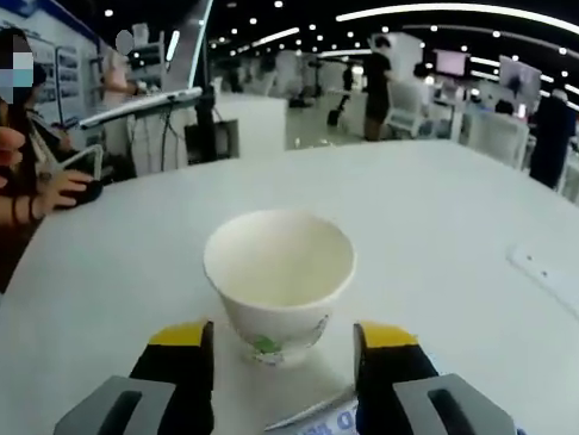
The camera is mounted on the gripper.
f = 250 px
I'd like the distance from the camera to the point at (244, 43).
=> 12.9 ft.
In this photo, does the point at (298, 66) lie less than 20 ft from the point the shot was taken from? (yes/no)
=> Yes.
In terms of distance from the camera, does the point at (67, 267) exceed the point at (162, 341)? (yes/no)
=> Yes.
